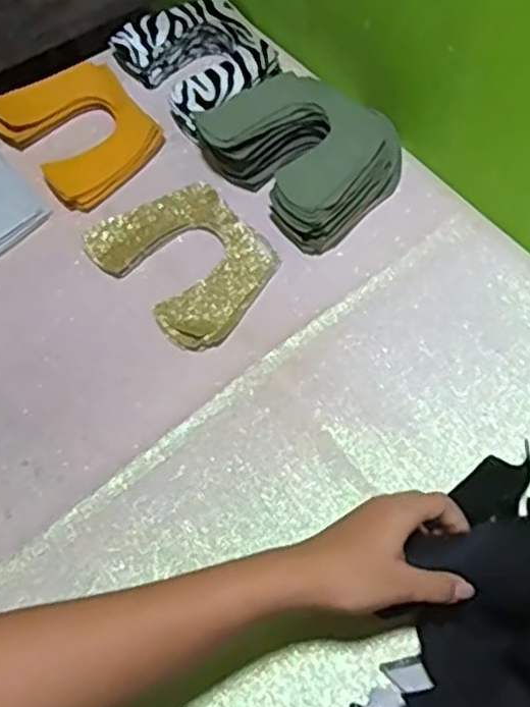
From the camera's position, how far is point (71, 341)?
0.69 meters

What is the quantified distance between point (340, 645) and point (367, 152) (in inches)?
16.82

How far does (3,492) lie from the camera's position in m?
0.63

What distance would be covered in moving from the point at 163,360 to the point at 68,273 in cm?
13.6

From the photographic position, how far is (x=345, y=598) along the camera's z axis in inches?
17.58

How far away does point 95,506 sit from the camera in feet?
2.02

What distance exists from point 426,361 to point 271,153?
26.2cm

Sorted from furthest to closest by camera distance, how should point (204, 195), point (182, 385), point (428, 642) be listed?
point (204, 195) > point (182, 385) > point (428, 642)

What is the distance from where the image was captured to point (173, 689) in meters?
0.55

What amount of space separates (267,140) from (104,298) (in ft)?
0.72

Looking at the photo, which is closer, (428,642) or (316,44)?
(428,642)

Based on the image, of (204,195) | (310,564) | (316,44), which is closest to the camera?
(310,564)

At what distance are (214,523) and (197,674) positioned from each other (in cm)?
10.7

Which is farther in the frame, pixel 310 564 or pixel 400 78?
pixel 400 78

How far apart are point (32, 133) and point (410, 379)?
1.540 feet

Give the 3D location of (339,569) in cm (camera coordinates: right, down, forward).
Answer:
(4.5, 12.7, 44.9)

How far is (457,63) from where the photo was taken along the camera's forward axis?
640 millimetres

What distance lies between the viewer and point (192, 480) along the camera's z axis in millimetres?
623

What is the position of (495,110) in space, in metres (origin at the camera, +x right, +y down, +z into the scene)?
(0.205, -0.216, 0.634)

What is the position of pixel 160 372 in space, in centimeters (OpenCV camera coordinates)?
(-9.0, 1.5, 66.9)

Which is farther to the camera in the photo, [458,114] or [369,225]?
[369,225]

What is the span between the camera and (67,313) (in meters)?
0.70

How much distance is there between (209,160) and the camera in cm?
77.7
